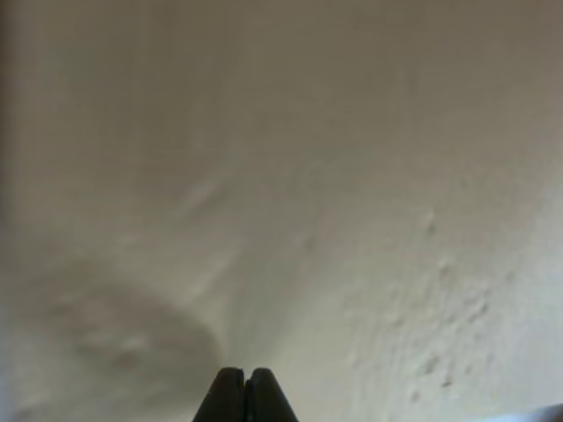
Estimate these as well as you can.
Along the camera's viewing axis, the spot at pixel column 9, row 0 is 156 mm out.
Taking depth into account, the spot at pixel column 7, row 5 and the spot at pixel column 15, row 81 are 25 mm apart.
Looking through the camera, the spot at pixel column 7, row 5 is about 156 mm away.
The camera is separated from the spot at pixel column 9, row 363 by 198 mm.
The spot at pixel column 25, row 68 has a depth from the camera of 165 mm.
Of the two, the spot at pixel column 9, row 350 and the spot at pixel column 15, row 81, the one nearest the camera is the spot at pixel column 15, row 81.
